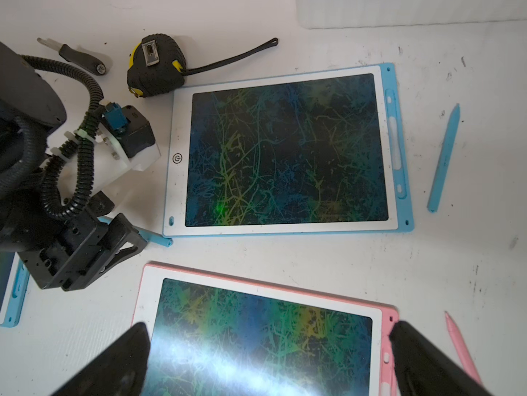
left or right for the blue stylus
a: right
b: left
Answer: a
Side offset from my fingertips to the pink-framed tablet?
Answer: Left 0.007 metres.
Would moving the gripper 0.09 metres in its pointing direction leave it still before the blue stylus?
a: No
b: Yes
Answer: b
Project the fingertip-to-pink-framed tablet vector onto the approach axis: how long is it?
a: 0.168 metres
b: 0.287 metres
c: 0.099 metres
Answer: c
